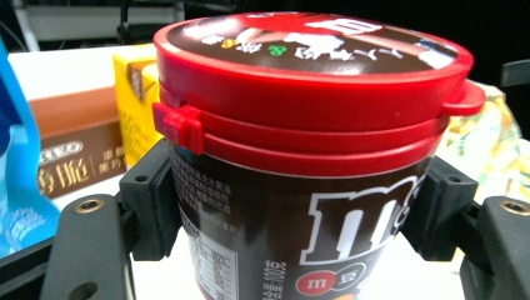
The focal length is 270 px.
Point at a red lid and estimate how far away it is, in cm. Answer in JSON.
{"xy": [300, 71], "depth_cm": 4.4}
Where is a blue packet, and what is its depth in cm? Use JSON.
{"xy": [28, 211], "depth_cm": 14.6}
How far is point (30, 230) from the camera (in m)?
0.153
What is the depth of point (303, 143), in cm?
4.7
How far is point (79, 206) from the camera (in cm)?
6.6
